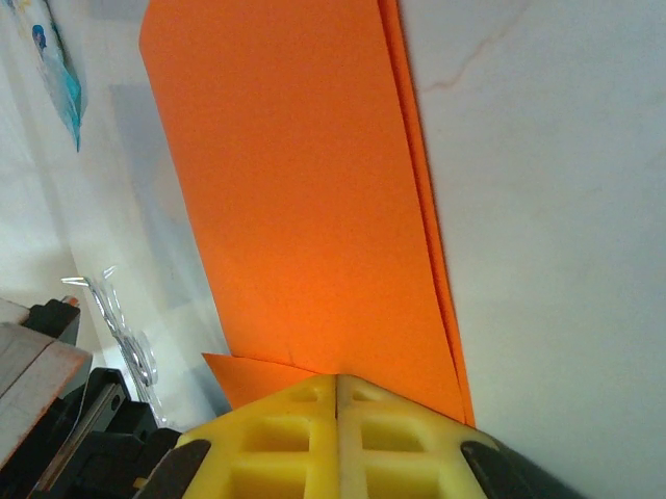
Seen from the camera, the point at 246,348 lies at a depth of 134 millimeters.
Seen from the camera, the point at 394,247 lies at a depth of 70 millimeters.
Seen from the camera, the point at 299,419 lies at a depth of 71 millimeters.
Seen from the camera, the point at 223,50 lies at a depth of 93 millimeters.
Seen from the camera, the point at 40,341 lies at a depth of 99 millimeters.
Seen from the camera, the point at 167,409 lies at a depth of 312 millimeters.
